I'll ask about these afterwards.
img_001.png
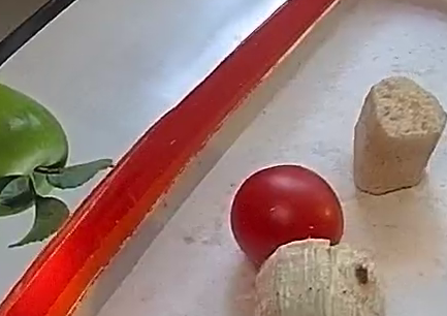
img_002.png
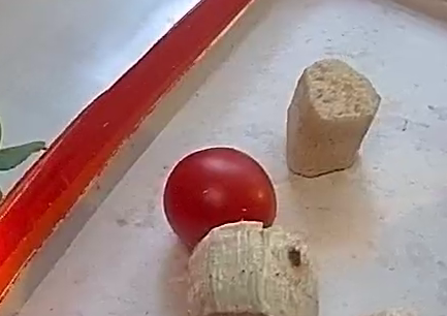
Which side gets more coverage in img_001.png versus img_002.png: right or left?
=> left
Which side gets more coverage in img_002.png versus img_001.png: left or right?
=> right
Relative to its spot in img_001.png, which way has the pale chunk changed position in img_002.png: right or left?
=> left
